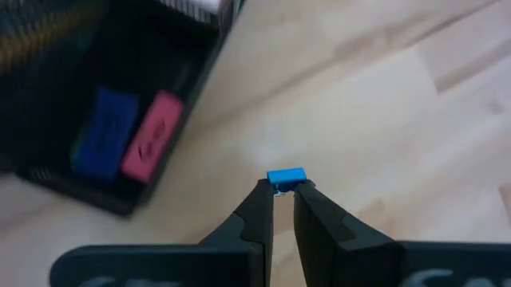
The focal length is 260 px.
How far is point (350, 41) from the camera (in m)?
0.179
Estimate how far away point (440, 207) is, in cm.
19.3
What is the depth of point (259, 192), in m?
0.091
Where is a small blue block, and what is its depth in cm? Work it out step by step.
Location: (286, 176)
Opposite edges: (270, 183), (306, 179)
Span in the image = √((306 − 270)² + (183 − 179)²) = 36 px
Real span ≈ 1.4 cm
Depth = focal length × real span ÷ span in the image = 260 × 1.4 ÷ 36 = 10.1 cm
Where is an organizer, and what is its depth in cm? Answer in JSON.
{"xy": [177, 80], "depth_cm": 15.6}
